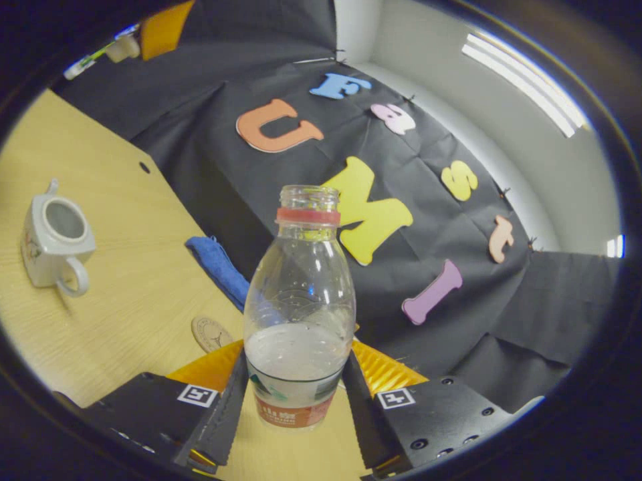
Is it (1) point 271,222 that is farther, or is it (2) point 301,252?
(1) point 271,222

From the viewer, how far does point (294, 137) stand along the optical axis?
78.2 centimetres

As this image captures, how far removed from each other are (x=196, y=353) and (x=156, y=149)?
0.947m

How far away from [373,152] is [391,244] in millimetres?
452

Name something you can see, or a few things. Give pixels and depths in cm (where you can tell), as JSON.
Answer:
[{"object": "teapot lid", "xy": [124, 49]}, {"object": "white teapot", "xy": [55, 243]}, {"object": "round coaster", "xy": [211, 333], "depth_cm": 27.8}, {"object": "clear water bottle", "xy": [299, 300]}]

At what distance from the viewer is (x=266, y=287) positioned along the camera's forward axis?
98 millimetres

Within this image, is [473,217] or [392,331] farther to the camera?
[473,217]

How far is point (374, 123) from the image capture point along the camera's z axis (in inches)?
34.94

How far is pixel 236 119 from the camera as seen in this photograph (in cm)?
72.1

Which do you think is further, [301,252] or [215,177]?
[215,177]

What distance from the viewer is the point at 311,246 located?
102mm

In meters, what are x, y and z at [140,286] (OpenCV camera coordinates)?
(-0.255, 0.074, 0.220)

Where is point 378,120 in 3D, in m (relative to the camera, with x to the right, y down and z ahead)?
(0.307, -0.682, 0.899)

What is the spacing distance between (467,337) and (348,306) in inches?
36.77

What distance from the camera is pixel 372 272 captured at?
2.356 feet

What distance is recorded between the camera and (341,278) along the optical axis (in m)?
0.104

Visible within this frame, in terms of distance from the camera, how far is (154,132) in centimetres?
62.8

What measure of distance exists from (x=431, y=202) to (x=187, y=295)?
0.925 meters
